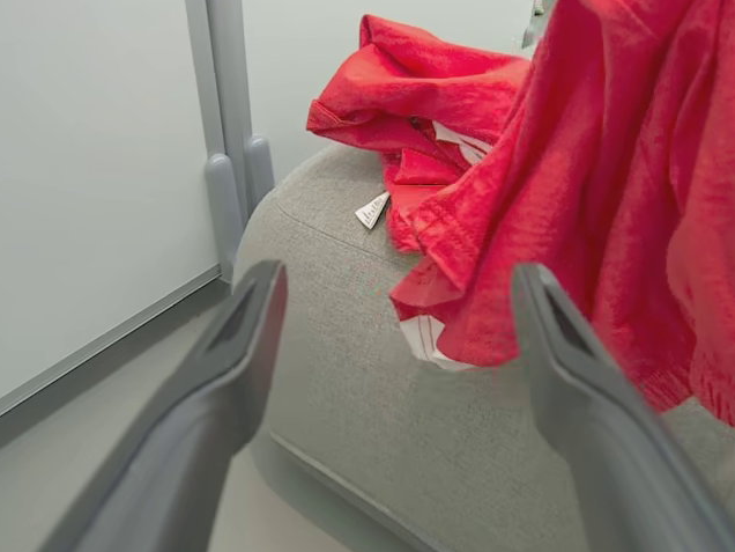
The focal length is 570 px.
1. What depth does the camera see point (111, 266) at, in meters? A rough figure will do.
0.63 m
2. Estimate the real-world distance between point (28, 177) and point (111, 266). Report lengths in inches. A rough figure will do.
6 in
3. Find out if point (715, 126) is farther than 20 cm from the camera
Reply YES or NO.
NO
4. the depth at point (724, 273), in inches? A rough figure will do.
6 in
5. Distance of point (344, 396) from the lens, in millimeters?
407 mm
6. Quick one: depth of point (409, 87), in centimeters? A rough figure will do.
36 cm
